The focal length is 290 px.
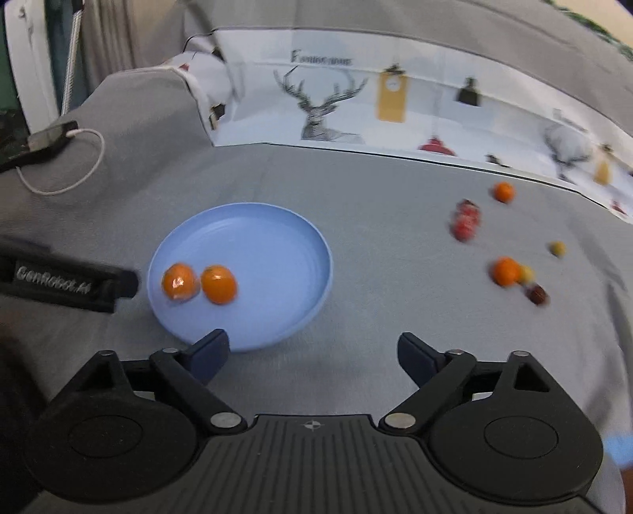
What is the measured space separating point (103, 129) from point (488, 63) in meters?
0.71

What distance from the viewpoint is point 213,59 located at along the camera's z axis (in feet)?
1.61

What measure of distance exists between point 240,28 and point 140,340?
62.7 centimetres

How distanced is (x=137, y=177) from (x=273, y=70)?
37.4cm

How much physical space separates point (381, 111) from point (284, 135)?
0.21 m

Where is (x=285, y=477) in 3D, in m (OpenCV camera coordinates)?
(-0.005, 0.036, 0.041)

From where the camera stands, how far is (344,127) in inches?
22.26

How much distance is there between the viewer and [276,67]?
1.716 feet

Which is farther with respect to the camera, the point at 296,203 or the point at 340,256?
the point at 296,203

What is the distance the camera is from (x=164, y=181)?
0.40 meters

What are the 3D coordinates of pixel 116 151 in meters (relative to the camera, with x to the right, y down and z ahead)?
(-0.255, -0.148, 0.302)

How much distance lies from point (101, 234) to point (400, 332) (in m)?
0.36

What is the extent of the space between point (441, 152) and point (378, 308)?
1.372 feet

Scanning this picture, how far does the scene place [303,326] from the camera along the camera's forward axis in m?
0.27

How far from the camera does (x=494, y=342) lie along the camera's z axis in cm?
27.5

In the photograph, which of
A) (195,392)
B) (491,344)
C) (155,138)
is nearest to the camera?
(195,392)

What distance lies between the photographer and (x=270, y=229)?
360 millimetres

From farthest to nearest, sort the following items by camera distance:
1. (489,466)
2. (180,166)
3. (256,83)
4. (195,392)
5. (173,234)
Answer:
(256,83), (180,166), (173,234), (195,392), (489,466)

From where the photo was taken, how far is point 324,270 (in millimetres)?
309

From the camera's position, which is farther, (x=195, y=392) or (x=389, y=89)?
(x=389, y=89)

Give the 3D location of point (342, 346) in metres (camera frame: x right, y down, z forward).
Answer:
(0.027, 0.077, 0.274)

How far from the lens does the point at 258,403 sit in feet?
0.77

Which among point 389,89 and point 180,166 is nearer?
point 180,166
